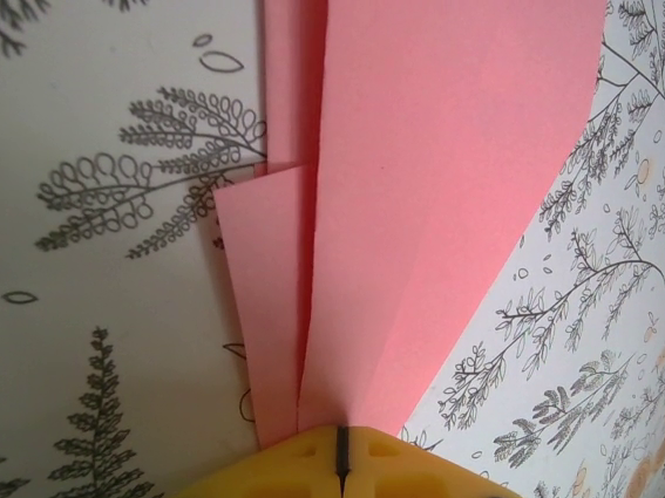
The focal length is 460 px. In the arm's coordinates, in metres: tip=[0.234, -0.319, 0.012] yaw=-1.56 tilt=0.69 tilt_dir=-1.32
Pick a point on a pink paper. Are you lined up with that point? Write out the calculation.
Pink paper: pixel (457, 102)
Spot straight below the gripper: (335, 444)
Gap right in the image ~ 0.031 m
Gap up in the image ~ 0.068 m
Image right, in the arm's axes = (cos(yaw), sin(yaw)) = (cos(-1.56), sin(-1.56)) = (0.011, -1.000)
Image up, in the arm's axes = (-sin(yaw), cos(yaw)) = (1.000, 0.011)
Move = gap right * image right + gap up * image up = 0.031 * (0.011, -1.000) + 0.068 * (1.000, 0.011) = (0.068, -0.030) m
Goal = tip + move = (0.234, -0.319) + (0.068, -0.030) = (0.302, -0.349) m
Distance to move = sqrt(0.068**2 + (-0.030)**2) = 0.074 m
Lined up (within 0.02 m)? 0.074 >= 0.02, so no
